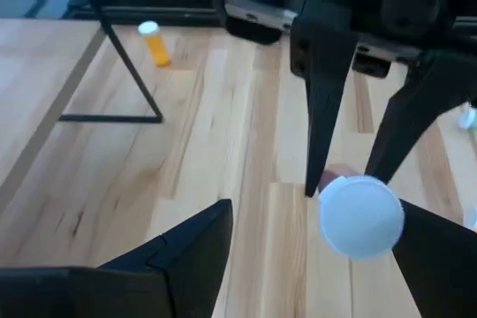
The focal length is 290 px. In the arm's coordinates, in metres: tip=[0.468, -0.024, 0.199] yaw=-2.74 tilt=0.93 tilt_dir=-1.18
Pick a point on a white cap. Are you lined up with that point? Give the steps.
White cap: at (362, 215)
Going straight down, the gripper lands at: (292, 296)
Offset right in the picture ≈ 0.014 m
Offset up in the picture ≈ -0.009 m (measured in the arm's xy plane; from this camera angle, the point appears above the landing spot)
Picture right, in the arm's axes = (cos(yaw), sin(yaw)) = (cos(-2.74), sin(-2.74)) = (-0.920, -0.391)
Picture up, in the arm's axes = (-sin(yaw), cos(yaw)) = (0.391, -0.920)
Move = offset right × picture right + offset up × picture up = 0.014 × (-0.920, -0.391) + (-0.009) × (0.391, -0.920) = (-0.016, 0.003) m
Goal = tip + move = (0.468, -0.024) + (-0.016, 0.003) = (0.452, -0.021) m
Length of the move = √((-0.016)² + 0.003²) = 0.016 m
Lined up (within 0.02 m)? 0.016 < 0.02, so yes
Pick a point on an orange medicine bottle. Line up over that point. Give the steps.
Orange medicine bottle: at (148, 29)
Going straight down, the gripper lands at: (292, 296)
Offset right in the picture ≈ -0.196 m
Offset up in the picture ≈ 0.330 m
Picture right, in the arm's axes = (cos(yaw), sin(yaw)) = (cos(-2.74), sin(-2.74)) = (-0.920, -0.391)
Picture up, in the arm's axes = (-sin(yaw), cos(yaw)) = (0.391, -0.920)
Move = offset right × picture right + offset up × picture up = -0.196 × (-0.920, -0.391) + 0.330 × (0.391, -0.920) = (0.309, -0.227) m
Goal = tip + move = (0.468, -0.024) + (0.309, -0.227) = (0.777, -0.251) m
Length of the move = √(0.309² + (-0.227)²) = 0.383 m
Lined up to begin with (within 0.02 m)? 0.383 ≥ 0.02, so no
